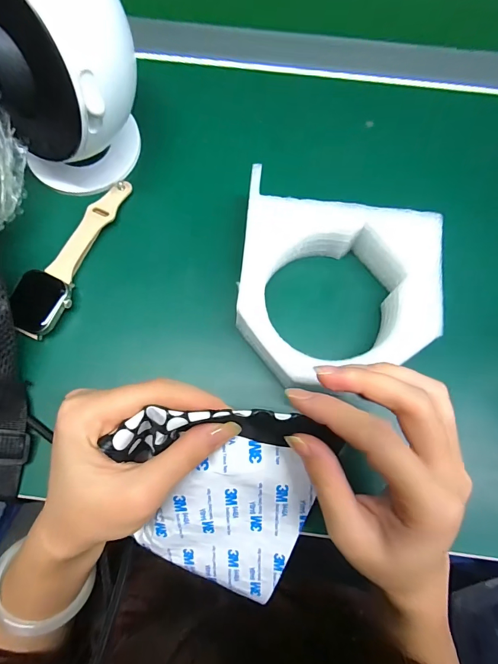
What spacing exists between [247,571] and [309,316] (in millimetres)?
167

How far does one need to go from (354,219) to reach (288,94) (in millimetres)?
188

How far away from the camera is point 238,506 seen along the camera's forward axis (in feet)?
0.611

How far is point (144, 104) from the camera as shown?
0.981 feet

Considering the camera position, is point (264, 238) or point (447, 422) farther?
point (264, 238)

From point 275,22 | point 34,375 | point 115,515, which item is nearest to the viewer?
point 115,515

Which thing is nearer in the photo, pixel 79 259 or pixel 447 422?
pixel 447 422

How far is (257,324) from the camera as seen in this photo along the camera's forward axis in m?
0.218

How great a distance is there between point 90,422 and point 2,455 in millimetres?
121

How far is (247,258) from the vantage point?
231 mm

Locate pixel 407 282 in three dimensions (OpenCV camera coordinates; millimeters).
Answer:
(97, -29, 230)

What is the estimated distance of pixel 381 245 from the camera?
24.3 centimetres

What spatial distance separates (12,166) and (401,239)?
0.252 meters

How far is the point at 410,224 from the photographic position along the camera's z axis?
0.785 feet

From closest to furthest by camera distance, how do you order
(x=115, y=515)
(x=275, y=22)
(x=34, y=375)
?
(x=115, y=515)
(x=34, y=375)
(x=275, y=22)

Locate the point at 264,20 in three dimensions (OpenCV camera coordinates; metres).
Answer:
(0.029, -0.624, 0.809)

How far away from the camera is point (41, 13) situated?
182 mm

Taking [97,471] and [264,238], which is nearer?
[97,471]

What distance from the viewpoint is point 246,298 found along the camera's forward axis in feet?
0.731

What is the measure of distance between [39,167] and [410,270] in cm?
27.3

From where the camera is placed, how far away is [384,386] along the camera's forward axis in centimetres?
15.6

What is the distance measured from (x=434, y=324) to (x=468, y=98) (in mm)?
248

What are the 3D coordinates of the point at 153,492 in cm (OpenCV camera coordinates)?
(-4.1, 6.9, 14.6)
